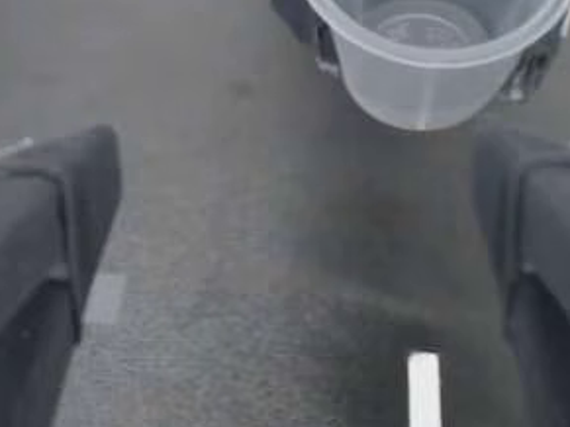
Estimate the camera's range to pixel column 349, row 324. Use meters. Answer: That's 0.399m.
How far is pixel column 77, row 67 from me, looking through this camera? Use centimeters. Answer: Pixel column 77, row 67 sits about 48.8cm away.
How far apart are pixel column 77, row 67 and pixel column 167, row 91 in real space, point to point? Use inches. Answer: They're about 1.5in apart.
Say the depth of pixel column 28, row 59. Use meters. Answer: 0.491m.
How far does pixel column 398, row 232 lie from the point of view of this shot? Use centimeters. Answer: It's 43.1cm away.
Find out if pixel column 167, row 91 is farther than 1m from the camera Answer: No.
